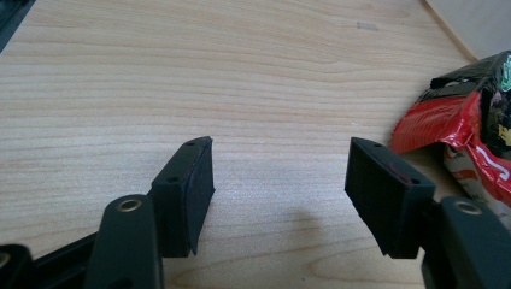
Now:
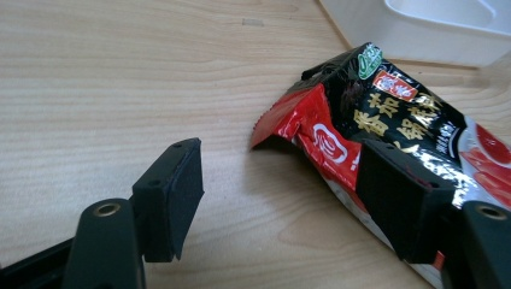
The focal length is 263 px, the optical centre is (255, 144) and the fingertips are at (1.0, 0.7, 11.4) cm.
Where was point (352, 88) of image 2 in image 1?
[497, 100]
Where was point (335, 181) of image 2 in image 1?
[506, 201]
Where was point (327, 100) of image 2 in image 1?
[480, 110]
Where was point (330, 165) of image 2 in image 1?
[502, 183]
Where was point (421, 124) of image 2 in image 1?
out of view
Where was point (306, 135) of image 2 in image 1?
[473, 146]
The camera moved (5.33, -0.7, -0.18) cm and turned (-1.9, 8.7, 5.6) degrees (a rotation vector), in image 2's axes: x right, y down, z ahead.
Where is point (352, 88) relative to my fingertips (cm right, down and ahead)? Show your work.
Match in image 1: (497, 100)
Lens distortion: small
With the camera's turn undone = (497, 100) rotated by (1.9, -8.7, -5.6) degrees = (428, 77)
Shift in x = 428 − 352 = 76 px
Pixels from centre = 428 − 255 = 173 px
Depth = (focal length × move right − pixels from centre × move ahead) ÷ shift = (263 × 5.33 − 173 × (-0.18)) ÷ 76 = (1401.79 − (-31.14)) ÷ 76 = 1432.93 ÷ 76 = 18.9 cm
Right of the camera = (x − centre x) × depth ÷ focal length = (352 − 255) × 18.9 ÷ 263 = 7.0 cm
Down from the camera = (y − centre y) × depth ÷ focal length = (88 − 144) × 18.9 ÷ 263 = -4.0 cm
Offset = (right, down, depth) − fingertips = (7.0, -4.0, 18.9) − (1.0, 0.7, 11.4) = (6.0, -4.7, 7.5) cm
Between the fingers? no
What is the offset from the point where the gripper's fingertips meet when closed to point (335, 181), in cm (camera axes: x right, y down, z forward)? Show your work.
Match in image 1: (506, 201)
Lens distortion: small
With the camera's turn undone = (506, 201) rotated by (1.9, -8.7, -5.6) degrees = (441, 166)
Shift in x = 441 − 335 = 106 px
Pixels from centre = 441 − 255 = 186 px
Depth = (focal length × move right − pixels from centre × move ahead) ÷ shift = (263 × 5.33 − 186 × (-0.18)) ÷ 106 = (1401.79 − (-33.48)) ÷ 106 = 1435.27 ÷ 106 = 13.5 cm
Right of the camera = (x − centre x) × depth ÷ focal length = (335 − 255) × 13.5 ÷ 263 = 4.1 cm
Down from the camera = (y − centre y) × depth ÷ focal length = (181 − 144) × 13.5 ÷ 263 = 1.9 cm
Offset = (right, down, depth) − fingertips = (4.1, 1.9, 13.5) − (1.0, 0.7, 11.4) = (3.1, 1.2, 2.1) cm
Between the fingers? no
